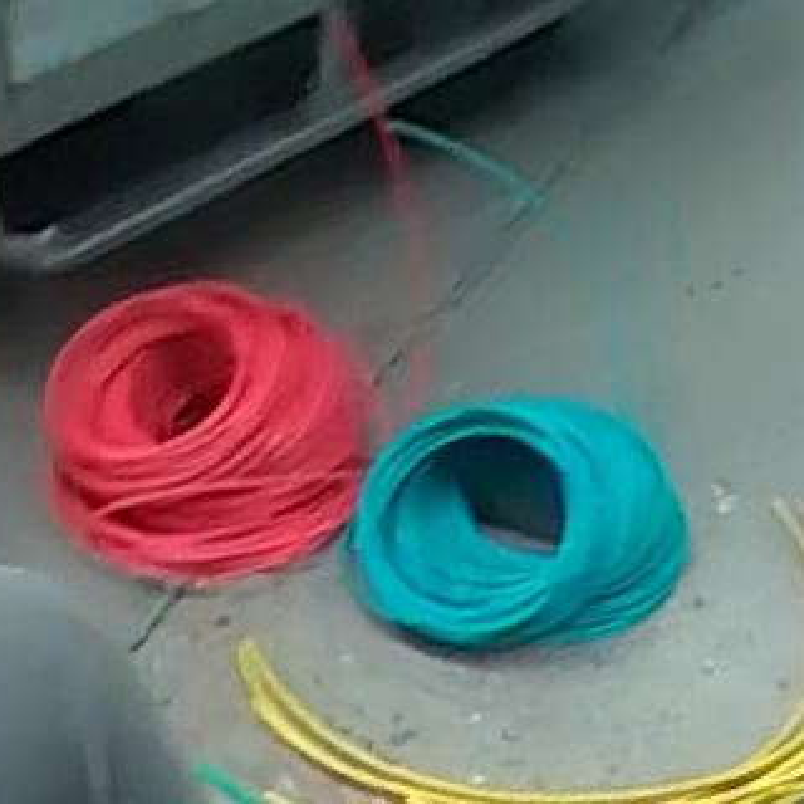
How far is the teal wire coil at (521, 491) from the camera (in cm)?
110.0
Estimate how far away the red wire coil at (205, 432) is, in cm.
115.9
